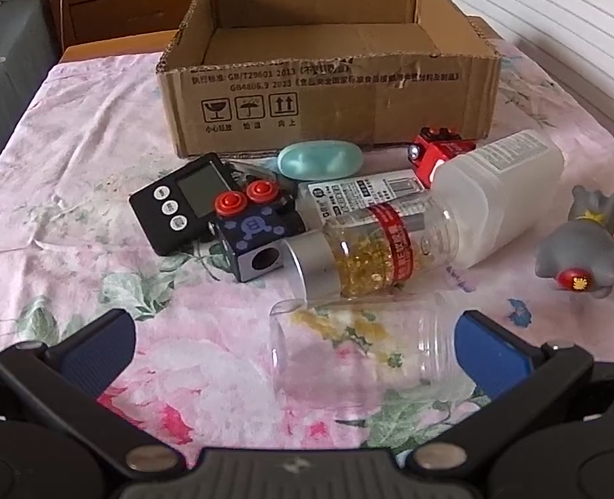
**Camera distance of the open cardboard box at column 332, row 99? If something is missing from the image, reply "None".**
33.7 centimeters

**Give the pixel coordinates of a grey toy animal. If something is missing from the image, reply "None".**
column 582, row 250

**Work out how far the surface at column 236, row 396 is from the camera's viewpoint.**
23.7 centimeters

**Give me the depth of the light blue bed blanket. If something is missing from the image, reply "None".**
None

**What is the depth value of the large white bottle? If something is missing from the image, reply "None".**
25.0 centimeters

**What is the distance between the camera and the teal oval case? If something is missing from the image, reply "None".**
32.7 centimeters

